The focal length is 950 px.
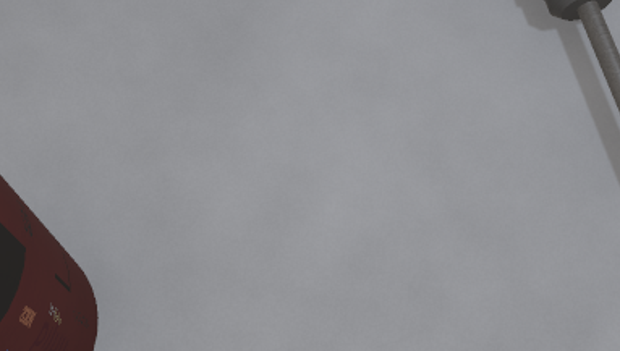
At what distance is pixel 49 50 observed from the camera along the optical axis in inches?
11.95

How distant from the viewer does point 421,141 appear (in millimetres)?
295

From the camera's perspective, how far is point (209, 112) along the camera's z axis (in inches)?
11.70

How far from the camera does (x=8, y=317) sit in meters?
0.196

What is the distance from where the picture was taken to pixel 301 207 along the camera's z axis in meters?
0.287

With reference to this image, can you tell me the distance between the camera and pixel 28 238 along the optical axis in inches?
7.93

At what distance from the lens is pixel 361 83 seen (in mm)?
301

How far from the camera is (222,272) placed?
0.920 ft

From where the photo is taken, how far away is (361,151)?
293 mm
